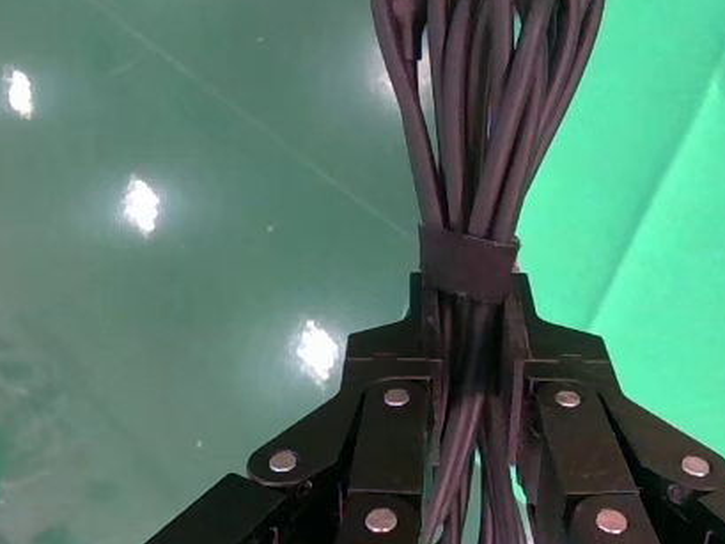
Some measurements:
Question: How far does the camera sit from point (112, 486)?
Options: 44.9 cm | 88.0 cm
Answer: 88.0 cm

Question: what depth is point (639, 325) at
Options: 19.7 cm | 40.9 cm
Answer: 40.9 cm

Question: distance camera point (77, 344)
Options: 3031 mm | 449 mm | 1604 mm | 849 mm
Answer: 849 mm

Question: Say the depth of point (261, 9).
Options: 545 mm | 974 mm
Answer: 545 mm

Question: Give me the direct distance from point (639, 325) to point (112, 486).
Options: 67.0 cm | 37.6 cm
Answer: 67.0 cm

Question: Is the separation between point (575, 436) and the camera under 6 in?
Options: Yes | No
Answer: Yes

